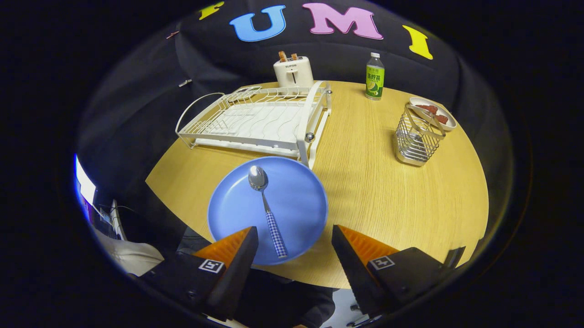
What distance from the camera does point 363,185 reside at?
235 mm

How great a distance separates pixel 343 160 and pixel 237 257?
25.2 cm

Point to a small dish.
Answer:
(434, 113)

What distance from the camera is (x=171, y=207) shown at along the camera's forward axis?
10.76 inches

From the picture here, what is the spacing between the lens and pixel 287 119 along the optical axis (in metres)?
0.38

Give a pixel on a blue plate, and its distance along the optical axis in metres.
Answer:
[292, 192], 0.228 metres

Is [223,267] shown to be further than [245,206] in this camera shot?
No

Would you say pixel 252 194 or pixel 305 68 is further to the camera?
pixel 305 68

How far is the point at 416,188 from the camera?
206mm

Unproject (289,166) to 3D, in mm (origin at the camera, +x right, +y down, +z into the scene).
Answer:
(-12, -7, 249)

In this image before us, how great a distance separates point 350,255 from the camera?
0.09 m

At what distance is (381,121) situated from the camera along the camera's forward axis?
33.6cm

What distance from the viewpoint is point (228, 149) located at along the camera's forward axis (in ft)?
1.18

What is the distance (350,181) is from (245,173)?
0.18 metres

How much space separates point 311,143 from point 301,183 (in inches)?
4.18

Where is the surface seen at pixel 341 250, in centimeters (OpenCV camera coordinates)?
(3.9, 8.0, 10.8)

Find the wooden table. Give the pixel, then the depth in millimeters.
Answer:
(388,195), 213 millimeters

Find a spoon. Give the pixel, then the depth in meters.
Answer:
(267, 207), 0.217 meters

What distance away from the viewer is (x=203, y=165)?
13.47 inches

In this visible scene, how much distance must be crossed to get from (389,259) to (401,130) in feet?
0.93

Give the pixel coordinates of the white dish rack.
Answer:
[260, 120]

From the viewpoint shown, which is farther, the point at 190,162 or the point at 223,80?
the point at 223,80

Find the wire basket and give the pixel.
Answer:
[417, 138]
